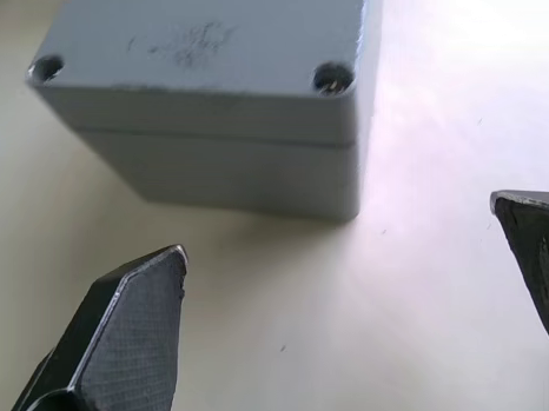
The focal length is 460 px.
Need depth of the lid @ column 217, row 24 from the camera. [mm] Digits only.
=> 103
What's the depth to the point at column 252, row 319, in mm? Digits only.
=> 131
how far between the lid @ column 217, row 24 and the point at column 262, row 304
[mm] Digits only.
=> 75
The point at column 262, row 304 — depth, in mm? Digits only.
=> 133
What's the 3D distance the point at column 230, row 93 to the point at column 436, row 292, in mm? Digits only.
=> 78
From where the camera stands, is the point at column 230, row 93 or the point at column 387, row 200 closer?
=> point at column 230, row 93
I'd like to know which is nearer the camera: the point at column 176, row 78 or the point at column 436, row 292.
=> point at column 176, row 78
